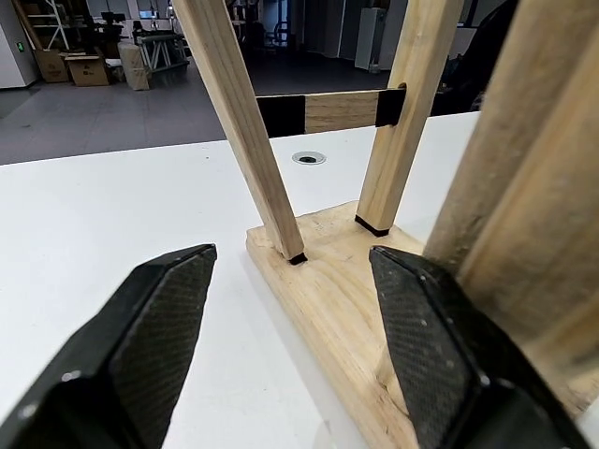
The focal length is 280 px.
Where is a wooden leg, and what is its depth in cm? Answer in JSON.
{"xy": [207, 25], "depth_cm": 12.7}
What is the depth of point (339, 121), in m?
0.195
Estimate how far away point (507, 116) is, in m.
0.061
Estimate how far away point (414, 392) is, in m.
0.069
